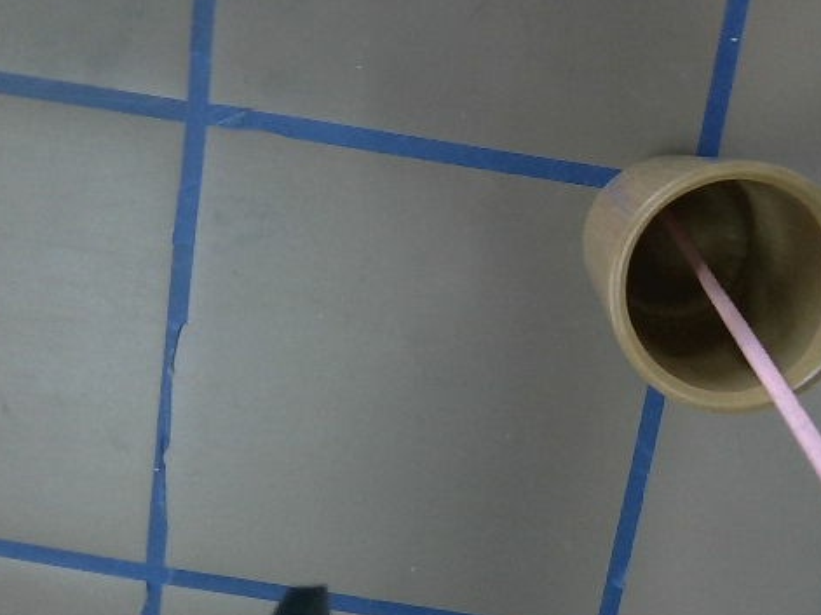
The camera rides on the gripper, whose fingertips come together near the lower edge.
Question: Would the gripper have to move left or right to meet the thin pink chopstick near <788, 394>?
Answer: right

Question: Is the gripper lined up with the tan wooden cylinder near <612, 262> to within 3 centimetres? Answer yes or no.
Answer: no

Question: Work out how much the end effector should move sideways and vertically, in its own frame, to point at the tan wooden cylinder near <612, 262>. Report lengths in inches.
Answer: right: 0.8 inches / up: 2.4 inches

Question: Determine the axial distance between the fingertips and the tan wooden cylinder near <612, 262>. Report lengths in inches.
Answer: 4.3 inches

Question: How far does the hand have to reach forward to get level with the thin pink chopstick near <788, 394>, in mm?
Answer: 100 millimetres

